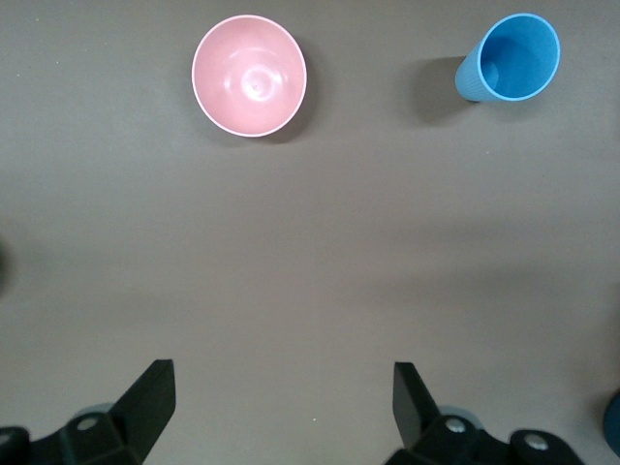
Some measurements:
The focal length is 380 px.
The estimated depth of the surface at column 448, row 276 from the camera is 535 mm.
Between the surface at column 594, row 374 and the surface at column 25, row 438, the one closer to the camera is the surface at column 25, row 438.
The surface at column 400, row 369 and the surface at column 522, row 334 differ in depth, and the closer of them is the surface at column 400, row 369.
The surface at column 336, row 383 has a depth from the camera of 575 mm.
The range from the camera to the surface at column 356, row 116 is 495 mm.
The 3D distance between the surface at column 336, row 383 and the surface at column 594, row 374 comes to 389 mm.
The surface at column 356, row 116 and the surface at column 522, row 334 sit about 399 mm from each other.
